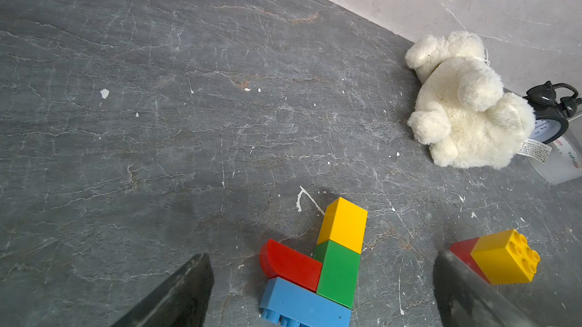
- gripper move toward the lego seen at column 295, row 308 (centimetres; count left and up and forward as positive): [+1.9, -9.2, +3.7]
